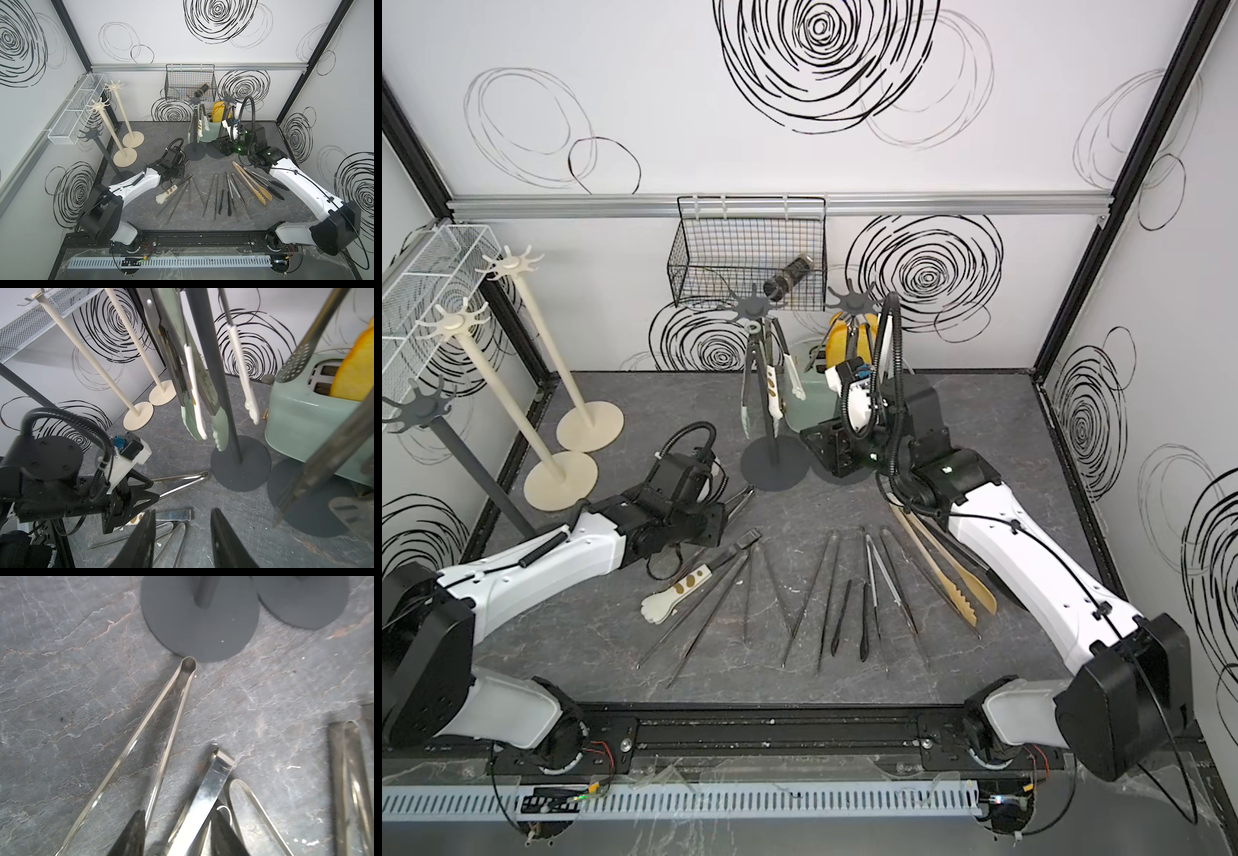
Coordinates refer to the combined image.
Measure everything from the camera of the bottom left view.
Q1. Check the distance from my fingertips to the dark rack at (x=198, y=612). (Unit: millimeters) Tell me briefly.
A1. Distance from the claw tips to the dark rack at (x=198, y=612) is estimated at 199 mm.

